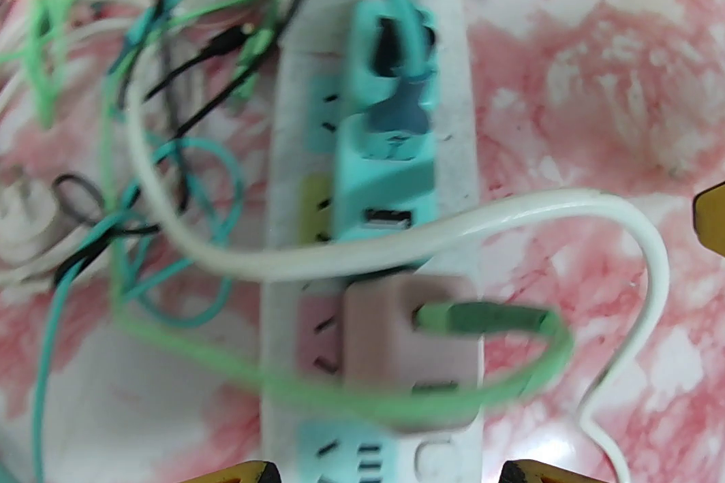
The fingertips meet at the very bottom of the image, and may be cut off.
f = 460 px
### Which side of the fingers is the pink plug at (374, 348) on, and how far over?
Right by 0.3 centimeters.

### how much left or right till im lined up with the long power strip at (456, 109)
Right by 3.8 centimeters.

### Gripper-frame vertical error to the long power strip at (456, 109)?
Up by 5.4 centimeters.

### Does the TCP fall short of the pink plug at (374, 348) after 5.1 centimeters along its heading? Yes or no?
No.

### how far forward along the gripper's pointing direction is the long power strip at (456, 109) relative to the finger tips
12.0 centimeters.

